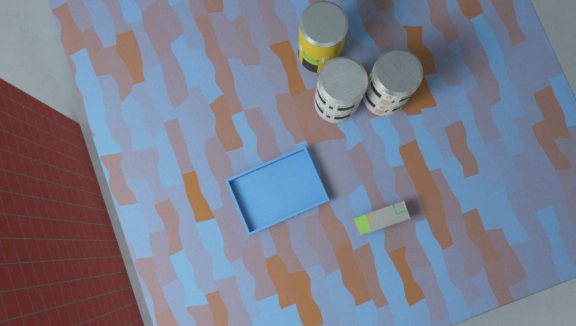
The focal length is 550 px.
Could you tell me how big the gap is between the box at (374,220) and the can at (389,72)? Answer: 13.3 cm.
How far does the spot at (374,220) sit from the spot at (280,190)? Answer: 14.6 cm.
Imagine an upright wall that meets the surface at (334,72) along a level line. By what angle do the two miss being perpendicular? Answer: 0 deg.
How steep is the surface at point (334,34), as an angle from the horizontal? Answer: 0 deg.
